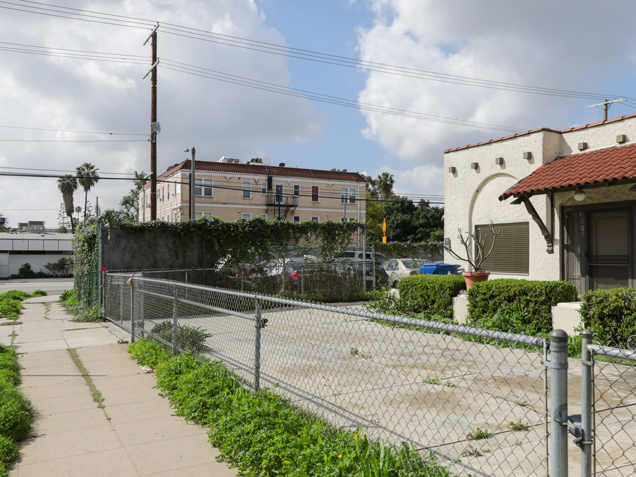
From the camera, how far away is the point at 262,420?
446cm

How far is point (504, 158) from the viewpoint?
12.9 m

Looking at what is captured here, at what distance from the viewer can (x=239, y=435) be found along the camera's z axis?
4.35 meters

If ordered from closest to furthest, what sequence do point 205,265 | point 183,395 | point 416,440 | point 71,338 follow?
point 416,440
point 183,395
point 71,338
point 205,265

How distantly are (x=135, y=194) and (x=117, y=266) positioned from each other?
5926 centimetres

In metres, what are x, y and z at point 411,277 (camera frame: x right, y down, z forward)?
(2.32, 0.98, 13.10)

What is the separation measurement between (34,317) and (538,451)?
1435cm

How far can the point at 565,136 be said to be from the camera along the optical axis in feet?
40.0

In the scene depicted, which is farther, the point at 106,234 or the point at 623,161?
the point at 106,234

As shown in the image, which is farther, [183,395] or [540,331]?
[540,331]

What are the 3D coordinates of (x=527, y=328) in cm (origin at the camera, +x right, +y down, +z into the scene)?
(381, 164, 953)

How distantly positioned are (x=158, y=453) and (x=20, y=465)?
1.06 meters

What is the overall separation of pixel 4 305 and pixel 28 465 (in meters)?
13.8

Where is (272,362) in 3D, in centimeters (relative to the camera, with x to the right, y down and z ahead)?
(-65, 177, 762)

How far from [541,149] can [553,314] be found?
4371mm

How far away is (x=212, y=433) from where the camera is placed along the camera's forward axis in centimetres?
464

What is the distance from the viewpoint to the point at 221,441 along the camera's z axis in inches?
179

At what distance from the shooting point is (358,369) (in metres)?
7.15

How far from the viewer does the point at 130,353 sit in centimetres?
884

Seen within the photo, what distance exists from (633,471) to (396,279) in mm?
18528

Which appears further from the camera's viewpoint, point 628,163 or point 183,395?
point 628,163

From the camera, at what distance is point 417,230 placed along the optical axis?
54.8 metres

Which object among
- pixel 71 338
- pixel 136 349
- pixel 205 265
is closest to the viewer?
pixel 136 349
